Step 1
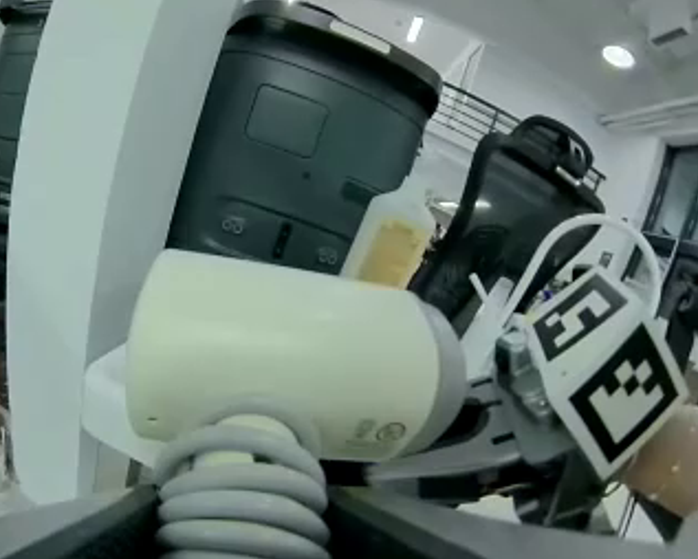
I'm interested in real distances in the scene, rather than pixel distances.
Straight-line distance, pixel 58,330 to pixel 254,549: 593 mm.
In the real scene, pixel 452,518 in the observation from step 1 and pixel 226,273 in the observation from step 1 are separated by 106 mm, point to point.
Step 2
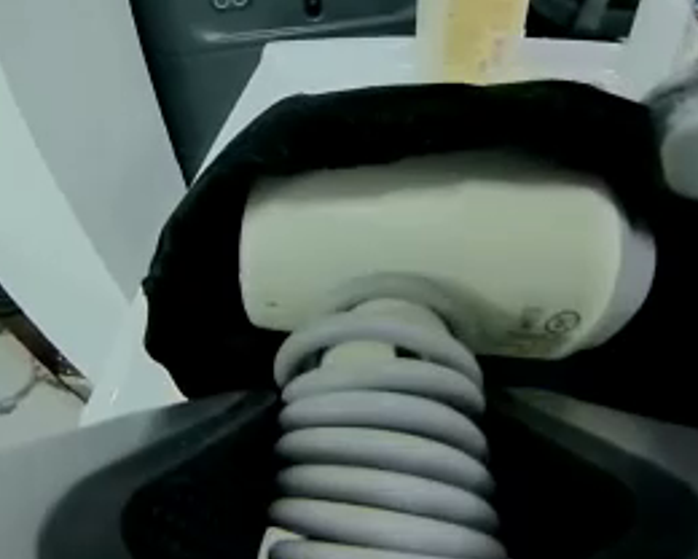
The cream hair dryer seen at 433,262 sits 96 mm from the camera.
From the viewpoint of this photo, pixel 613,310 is 99 mm away.
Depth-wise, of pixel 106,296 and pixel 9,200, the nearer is pixel 9,200.
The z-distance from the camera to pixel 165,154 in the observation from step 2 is 567 mm.
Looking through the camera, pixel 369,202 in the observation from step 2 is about 94 mm away.
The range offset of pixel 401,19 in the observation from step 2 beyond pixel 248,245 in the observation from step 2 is 434 mm.
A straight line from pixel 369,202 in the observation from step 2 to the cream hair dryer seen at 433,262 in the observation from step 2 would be 21 mm long.
